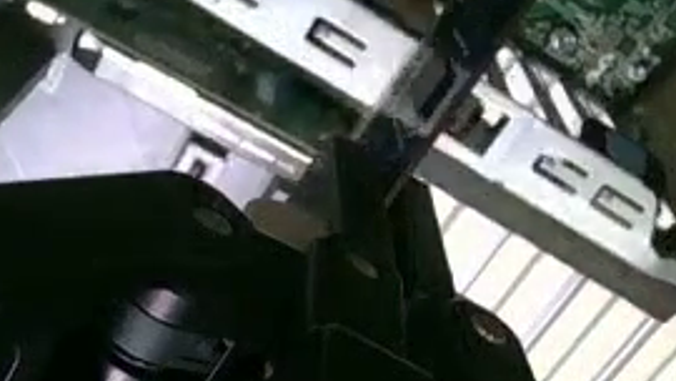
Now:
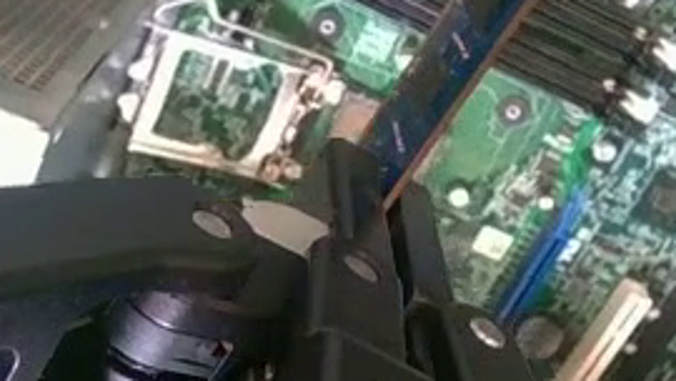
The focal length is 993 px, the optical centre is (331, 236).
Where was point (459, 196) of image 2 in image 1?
out of view
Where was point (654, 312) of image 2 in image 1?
out of view
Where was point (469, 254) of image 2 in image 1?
out of view
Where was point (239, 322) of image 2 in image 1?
moved
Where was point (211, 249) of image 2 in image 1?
on the gripper
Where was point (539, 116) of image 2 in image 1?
out of view
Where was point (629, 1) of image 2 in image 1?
out of view
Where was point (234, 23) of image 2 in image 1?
out of view
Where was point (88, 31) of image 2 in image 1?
out of view
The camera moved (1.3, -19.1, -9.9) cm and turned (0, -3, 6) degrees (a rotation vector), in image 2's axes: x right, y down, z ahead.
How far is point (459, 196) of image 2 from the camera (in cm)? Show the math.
Same point in image 1: out of view, so can't triangulate
Depth ~ 37.7 cm
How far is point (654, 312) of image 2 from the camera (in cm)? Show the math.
Same point in image 1: out of view, so can't triangulate
Depth ~ 39.8 cm
